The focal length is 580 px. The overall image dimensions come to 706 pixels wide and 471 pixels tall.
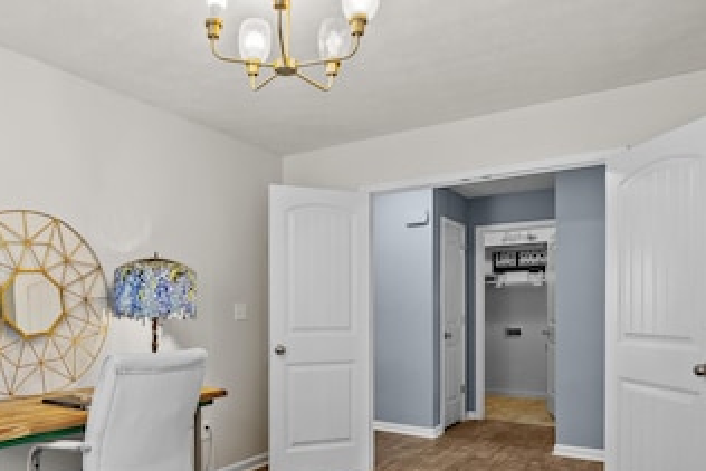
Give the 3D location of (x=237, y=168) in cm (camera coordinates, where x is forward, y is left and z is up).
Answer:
(414, 85, 46)

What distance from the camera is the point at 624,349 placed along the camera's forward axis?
10.6 feet

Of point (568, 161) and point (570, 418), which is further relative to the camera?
point (570, 418)

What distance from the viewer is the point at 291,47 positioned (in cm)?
283

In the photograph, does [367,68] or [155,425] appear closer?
[155,425]

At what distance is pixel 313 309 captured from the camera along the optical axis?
3.87 m

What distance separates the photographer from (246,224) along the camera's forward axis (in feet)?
13.6

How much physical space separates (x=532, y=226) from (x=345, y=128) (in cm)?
306

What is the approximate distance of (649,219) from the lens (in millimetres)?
3168

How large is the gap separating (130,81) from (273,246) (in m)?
1.34

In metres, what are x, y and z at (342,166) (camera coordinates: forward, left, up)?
(4.48, 0.12, 0.49)

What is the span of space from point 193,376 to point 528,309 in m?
6.56

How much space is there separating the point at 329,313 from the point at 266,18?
2.00 m

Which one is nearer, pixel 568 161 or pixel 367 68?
pixel 367 68

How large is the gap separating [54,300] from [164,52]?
1.32 metres

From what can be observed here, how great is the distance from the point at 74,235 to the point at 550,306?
5829 millimetres

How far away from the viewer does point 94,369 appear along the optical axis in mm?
2898

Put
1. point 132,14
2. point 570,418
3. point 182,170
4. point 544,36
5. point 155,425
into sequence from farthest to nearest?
point 570,418 → point 182,170 → point 544,36 → point 132,14 → point 155,425

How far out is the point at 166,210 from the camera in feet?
11.3

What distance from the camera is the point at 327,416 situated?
384cm

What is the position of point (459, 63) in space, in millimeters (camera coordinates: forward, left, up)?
(3173, -489, 833)

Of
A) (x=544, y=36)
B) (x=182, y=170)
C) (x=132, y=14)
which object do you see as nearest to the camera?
(x=132, y=14)

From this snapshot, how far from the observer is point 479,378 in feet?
21.1
